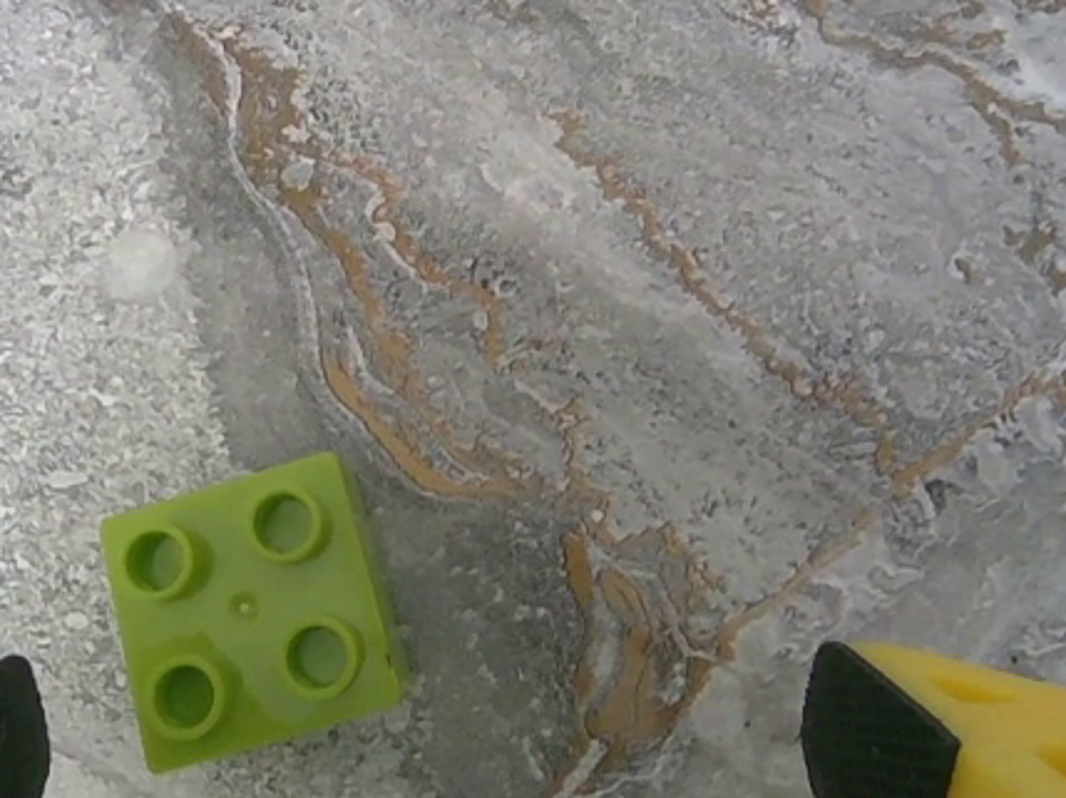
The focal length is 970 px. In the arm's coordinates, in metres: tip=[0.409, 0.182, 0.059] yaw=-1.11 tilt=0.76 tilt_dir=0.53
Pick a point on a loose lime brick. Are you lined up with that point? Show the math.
Loose lime brick: pixel (254, 612)
Spot straight below the gripper: (440, 684)
Error right in the picture ≈ -0.022 m
Error up in the picture ≈ 0.010 m
Picture right, in the arm's axes = (cos(yaw), sin(yaw)) = (cos(-1.11), sin(-1.11)) = (0.445, -0.896)
Picture up, in the arm's axes = (-sin(yaw), cos(yaw)) = (0.896, 0.445)
Move = error right × picture right + error up × picture up = -0.022 × (0.445, -0.896) + 0.010 × (0.896, 0.445) = (-0.001, 0.024) m
Target = tip + move = (0.409, 0.182) + (-0.001, 0.024) = (0.408, 0.206) m
Distance to move = √((-0.001)² + 0.024²) = 0.024 m
Lined up (within 0.02 m)? 0.024 ≥ 0.02, so no
